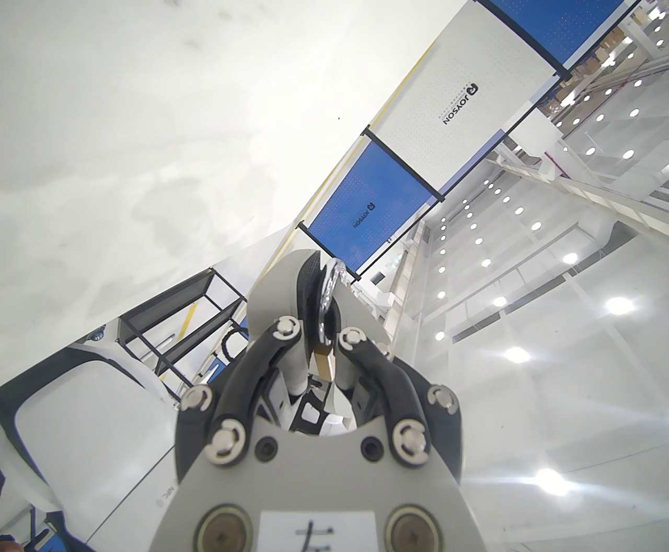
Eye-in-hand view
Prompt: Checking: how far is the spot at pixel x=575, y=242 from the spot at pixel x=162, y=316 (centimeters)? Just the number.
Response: 1165.6

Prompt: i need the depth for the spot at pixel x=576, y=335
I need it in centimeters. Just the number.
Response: 678.1

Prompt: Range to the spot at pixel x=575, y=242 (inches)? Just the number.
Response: 314.6

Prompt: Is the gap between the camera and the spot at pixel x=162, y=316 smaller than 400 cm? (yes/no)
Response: Yes

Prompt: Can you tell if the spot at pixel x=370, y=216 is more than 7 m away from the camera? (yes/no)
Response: No

